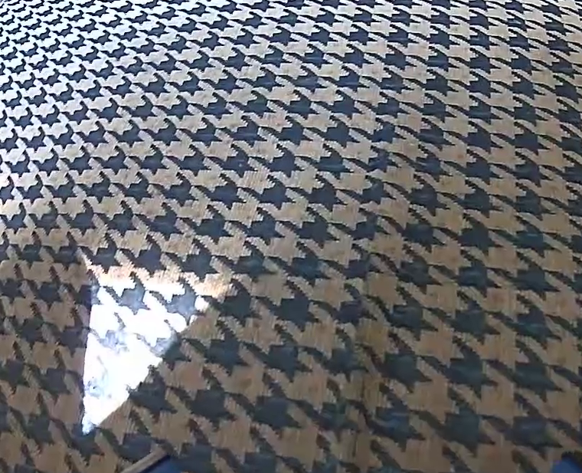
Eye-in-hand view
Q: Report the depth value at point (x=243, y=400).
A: Depth: 20.1 centimetres.
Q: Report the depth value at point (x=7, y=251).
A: Depth: 28.3 centimetres.
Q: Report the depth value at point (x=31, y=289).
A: Depth: 26.0 centimetres.
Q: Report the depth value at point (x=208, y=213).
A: Depth: 27.3 centimetres.
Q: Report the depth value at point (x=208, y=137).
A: Depth: 31.0 centimetres.
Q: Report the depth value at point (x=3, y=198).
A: Depth: 31.5 centimetres.
